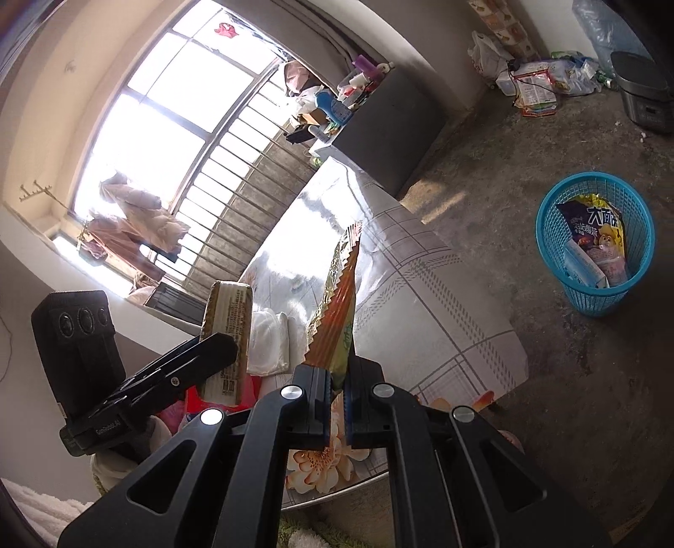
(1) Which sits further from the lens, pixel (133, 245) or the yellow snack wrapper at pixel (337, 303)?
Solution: pixel (133, 245)
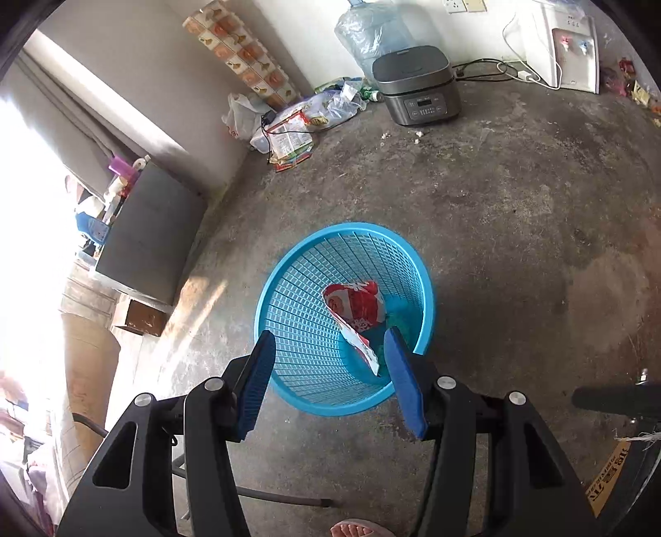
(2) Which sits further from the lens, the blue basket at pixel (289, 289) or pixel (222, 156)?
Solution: pixel (222, 156)
